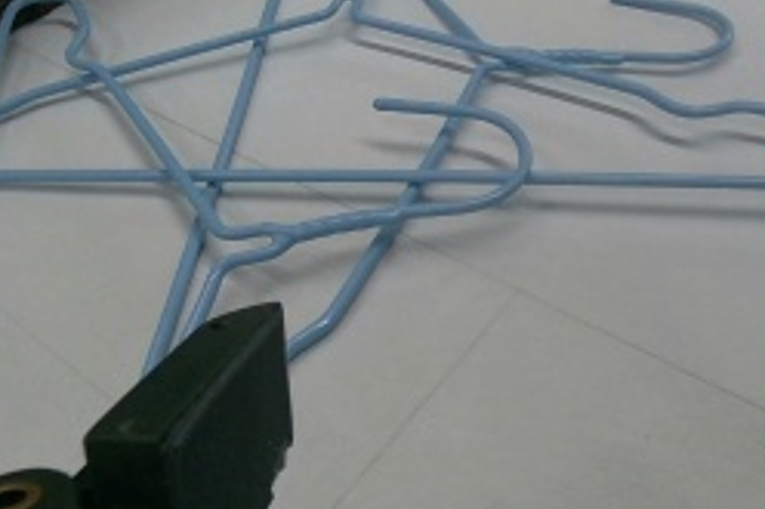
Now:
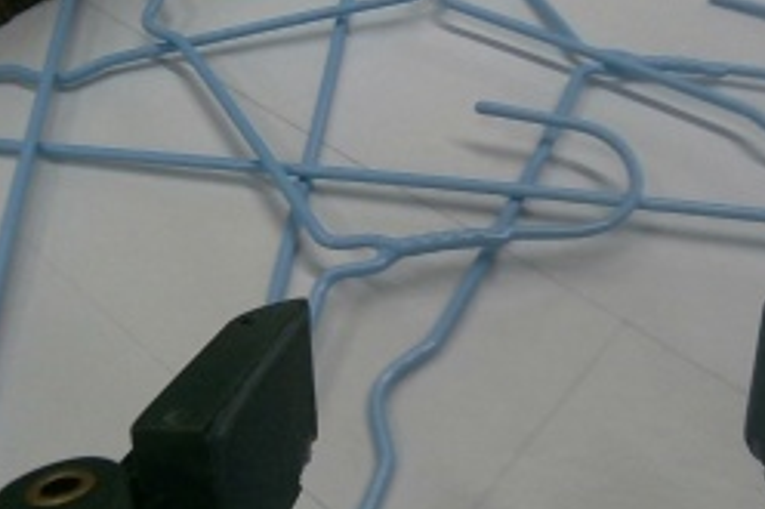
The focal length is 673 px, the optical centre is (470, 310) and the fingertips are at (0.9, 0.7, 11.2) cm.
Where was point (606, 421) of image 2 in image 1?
[497, 382]
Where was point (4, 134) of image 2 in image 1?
out of view
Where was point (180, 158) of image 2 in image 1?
[93, 174]
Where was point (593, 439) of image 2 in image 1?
[484, 400]
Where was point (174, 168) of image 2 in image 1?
[87, 184]
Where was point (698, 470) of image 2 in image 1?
[589, 422]
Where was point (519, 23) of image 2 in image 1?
[424, 30]
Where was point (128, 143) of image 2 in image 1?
[47, 166]
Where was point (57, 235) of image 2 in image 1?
out of view
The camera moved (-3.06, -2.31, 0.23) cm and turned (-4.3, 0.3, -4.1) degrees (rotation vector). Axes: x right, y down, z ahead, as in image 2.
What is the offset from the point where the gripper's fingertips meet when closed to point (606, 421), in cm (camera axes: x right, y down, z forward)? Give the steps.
In image 1: (497, 382)
Lens distortion: small
With the camera's turn undone = (497, 382) rotated by (4.3, -0.3, 4.1) degrees = (490, 333)
Disparity in x = 490 - 606 = -116 px
Pixels from centre = 490 - 470 = 20 px
Depth = (focal length * move right - pixels from centre * move ahead) / disparity = (673 * (-3.06) - 20 * 0.23) / (-116) = (-2059.38 - 4.6) / (-116) = -2063.98 / (-116) = 17.8 cm
Right of the camera = (x - centre x) * depth / focal length = (606 - 470) * 17.8 / 673 = 3.6 cm
Down from the camera = (y - centre y) * depth / focal length = (421 - 310) * 17.8 / 673 = 2.9 cm
Offset = (right, down, depth) - fingertips = (3.6, 2.9, 17.8) - (0.9, 0.7, 11.2) = (2.7, 2.2, 6.6) cm
Would the fingertips close on that exact spot? no
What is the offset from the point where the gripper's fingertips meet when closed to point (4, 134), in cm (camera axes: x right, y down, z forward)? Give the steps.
In image 1: out of view, so can't triangulate
Depth by eye ≈ 24.4 cm
Right of the camera ≈ -17.1 cm
Down from the camera ≈ -6.5 cm
Offset = (right, down, depth) - fingertips = (-17.1, -6.5, 24.4) - (0.9, 0.7, 11.2) = (-18.0, -7.2, 13.2) cm
Would the fingertips close on that exact spot? no
